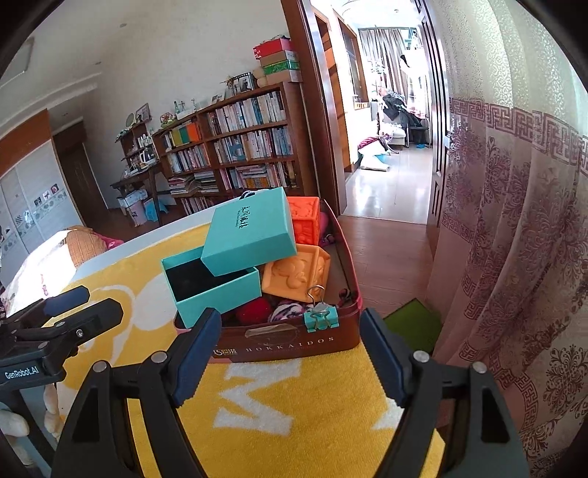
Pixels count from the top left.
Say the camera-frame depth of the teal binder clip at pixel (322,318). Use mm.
159mm

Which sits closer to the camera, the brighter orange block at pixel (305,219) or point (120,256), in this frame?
the brighter orange block at pixel (305,219)

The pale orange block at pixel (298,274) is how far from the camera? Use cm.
21.4cm

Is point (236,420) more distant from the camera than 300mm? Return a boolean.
false

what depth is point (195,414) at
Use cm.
15.7cm

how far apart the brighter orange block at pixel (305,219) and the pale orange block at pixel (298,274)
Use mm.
65mm

